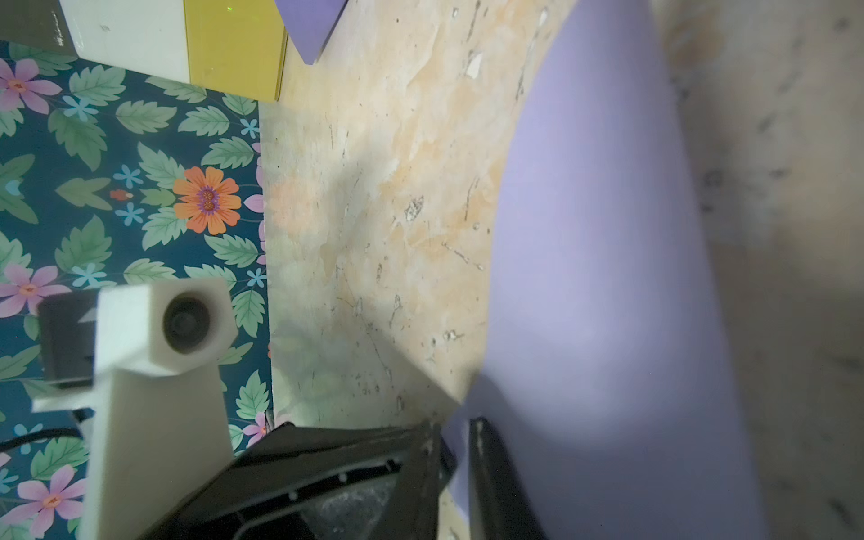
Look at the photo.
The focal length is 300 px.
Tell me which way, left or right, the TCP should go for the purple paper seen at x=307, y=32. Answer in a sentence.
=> To bring the tool in line with the purple paper seen at x=307, y=32, nudge it left.
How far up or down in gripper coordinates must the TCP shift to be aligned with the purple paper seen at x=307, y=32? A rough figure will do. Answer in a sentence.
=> The gripper's vertical error to the purple paper seen at x=307, y=32, expressed in its own frame, is 12 cm up.
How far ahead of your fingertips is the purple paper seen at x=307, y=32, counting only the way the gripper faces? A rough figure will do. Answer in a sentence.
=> The purple paper seen at x=307, y=32 lies ahead of the gripper tips, along the gripper axis, by 17 cm.
